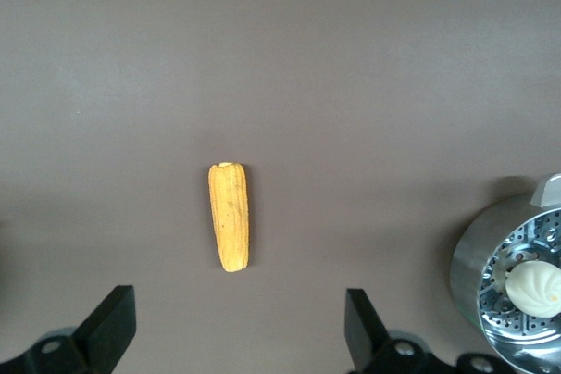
<question>Range to the corn at (229, 197)?
a. 77.1 centimeters
b. 48.4 centimeters</question>
<answer>b</answer>
<question>Is the corn at (229, 197) left or right of the gripper, and by how much?
a. left 3.7 centimeters
b. right 3.7 centimeters</question>
<answer>a</answer>
